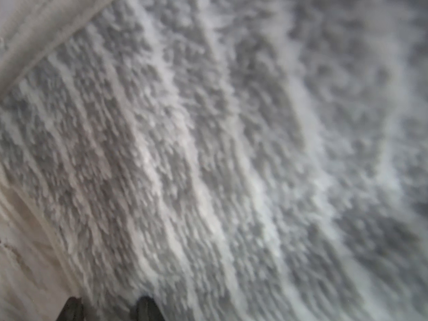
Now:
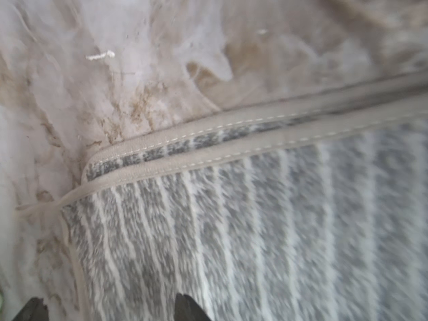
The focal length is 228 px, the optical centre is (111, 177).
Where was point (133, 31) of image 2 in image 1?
out of view
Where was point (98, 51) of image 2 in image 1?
out of view
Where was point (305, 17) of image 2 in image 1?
out of view
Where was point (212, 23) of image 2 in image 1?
out of view
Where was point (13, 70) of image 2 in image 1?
out of view
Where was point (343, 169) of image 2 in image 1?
out of view
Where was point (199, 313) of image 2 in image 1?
on the gripper
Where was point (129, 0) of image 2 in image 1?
out of view
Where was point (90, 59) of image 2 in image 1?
out of view
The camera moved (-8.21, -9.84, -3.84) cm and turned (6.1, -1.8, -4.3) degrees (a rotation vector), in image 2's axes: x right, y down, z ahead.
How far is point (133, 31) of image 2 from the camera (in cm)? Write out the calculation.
In image 1: out of view, so can't triangulate
Depth by eye ≈ 11.5 cm
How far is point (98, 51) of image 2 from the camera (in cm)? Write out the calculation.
In image 1: out of view, so can't triangulate
Depth by eye ≈ 12.3 cm
